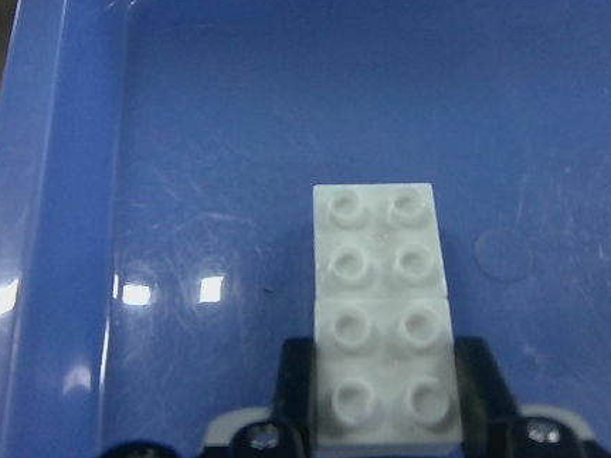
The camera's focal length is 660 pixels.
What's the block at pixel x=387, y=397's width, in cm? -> 3.1 cm
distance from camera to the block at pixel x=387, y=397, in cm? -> 14.3 cm
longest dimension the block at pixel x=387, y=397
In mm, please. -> 65 mm
